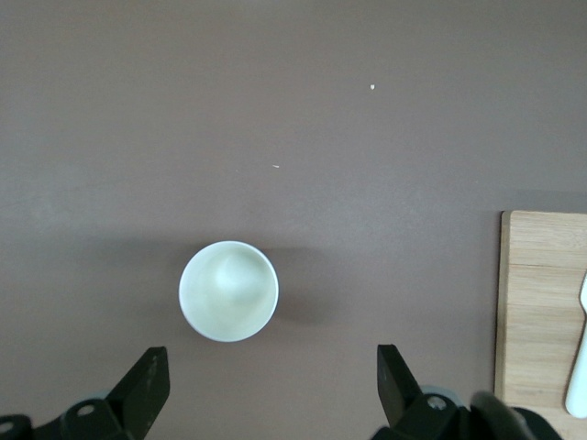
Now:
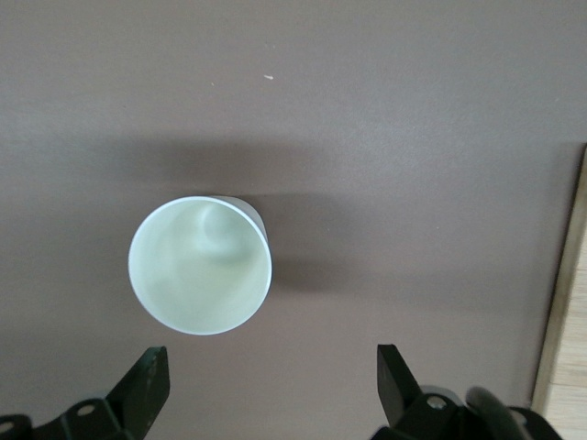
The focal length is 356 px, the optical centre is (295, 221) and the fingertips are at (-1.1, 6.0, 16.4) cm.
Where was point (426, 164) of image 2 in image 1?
[390, 226]
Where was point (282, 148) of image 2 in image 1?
[284, 214]
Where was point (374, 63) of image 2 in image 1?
[349, 157]
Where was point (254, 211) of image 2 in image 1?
[266, 256]
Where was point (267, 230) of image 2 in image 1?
[275, 269]
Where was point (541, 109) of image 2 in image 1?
[467, 188]
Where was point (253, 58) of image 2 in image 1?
[265, 153]
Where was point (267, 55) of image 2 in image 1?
[274, 151]
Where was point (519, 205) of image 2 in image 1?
[460, 256]
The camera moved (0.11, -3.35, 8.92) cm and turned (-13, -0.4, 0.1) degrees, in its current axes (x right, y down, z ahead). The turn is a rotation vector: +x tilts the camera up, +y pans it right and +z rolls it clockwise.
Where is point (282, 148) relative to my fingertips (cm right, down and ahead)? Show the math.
Match in image 1: (284, 214)
Lens distortion: small, but the shift is too small to rely on once the turn is undone
Estimated depth ≈ 25.4 cm
Right of the camera = (x - centre x) * depth / focal length = (282 - 295) * 25.4 / 356 = -0.9 cm
Down from the camera = (y - centre y) * depth / focal length = (148 - 221) * 25.4 / 356 = -5.2 cm
Offset = (right, down, depth) - fingertips = (-0.9, -5.2, 25.4) - (-1.1, 6.0, 16.4) = (0.2, -11.2, 9.0) cm
Between the fingers? no
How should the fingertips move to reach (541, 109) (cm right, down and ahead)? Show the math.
Match in image 1: (467, 188)
Lens distortion: small
Without the rotation = (467, 188) rotated by (13, 0.4, -0.1) degrees = (478, 103)
Parallax in x = 478 - 541 = -63 px
Pixels from centre = 478 - 295 = 183 px
Depth = (focal length * move right - pixels from centre * move ahead) / parallax = (356 * 0.11 - 183 * 8.92) / (-63) = (39.16 - 1632.36) / (-63) = -1593.2 / (-63) = 25.3 cm
Right of the camera ≈ 17.7 cm
Down from the camera ≈ -8.0 cm
Offset = (right, down, depth) - fingertips = (17.7, -8.0, 25.3) - (-1.1, 6.0, 16.4) = (18.8, -14.0, 8.9) cm
Between the fingers? no
